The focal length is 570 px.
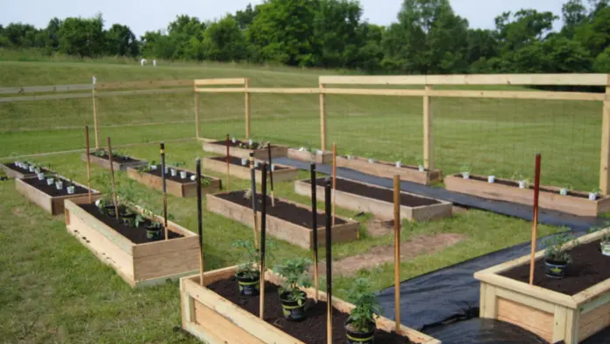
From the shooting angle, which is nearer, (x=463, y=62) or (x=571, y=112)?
(x=571, y=112)

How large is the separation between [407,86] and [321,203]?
110ft

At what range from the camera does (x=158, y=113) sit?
82.4 feet

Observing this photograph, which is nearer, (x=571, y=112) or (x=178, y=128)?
(x=178, y=128)

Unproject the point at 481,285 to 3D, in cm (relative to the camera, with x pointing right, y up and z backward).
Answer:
(139, -89, -447)

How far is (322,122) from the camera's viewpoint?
42.5ft

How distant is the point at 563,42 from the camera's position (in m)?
45.9

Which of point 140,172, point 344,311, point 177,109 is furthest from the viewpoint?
point 177,109

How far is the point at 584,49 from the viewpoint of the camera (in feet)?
146

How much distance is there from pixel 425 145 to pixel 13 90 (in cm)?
1066

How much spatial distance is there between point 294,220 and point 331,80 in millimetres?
6197

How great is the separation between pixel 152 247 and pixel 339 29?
6565cm

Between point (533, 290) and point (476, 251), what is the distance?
2407 millimetres

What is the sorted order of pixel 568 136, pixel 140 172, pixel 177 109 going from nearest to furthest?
1. pixel 140 172
2. pixel 568 136
3. pixel 177 109

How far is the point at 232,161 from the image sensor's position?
12219mm

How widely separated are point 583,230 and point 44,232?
6952 millimetres

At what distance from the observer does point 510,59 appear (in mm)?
54375

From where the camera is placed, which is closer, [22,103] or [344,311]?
[344,311]

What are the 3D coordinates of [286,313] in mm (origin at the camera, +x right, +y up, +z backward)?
(-131, -981, -3945)

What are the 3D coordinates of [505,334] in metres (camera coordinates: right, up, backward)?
(1.44, -1.17, -4.10)

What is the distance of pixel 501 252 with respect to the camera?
6180 millimetres

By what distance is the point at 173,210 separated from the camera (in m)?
8.77

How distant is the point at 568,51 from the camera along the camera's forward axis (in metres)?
43.5
